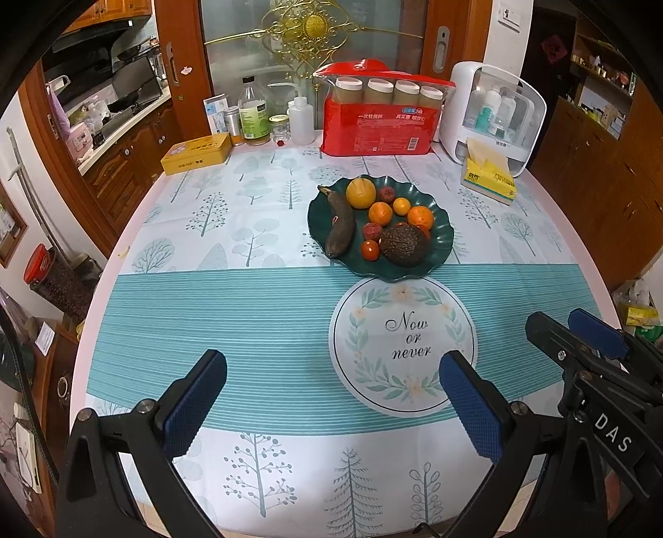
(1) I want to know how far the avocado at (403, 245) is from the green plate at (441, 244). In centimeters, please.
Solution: Straight line: 9.3 centimeters.
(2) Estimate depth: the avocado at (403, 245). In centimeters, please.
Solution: Estimated at 32.9 centimeters.
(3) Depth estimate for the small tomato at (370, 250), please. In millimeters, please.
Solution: I'd say 359 millimeters.
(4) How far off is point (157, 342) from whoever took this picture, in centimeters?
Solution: Estimated at 29.7 centimeters.
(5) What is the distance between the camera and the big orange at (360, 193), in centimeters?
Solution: Close to 40.3 centimeters.
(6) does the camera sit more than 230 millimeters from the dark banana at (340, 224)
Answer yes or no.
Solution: Yes.
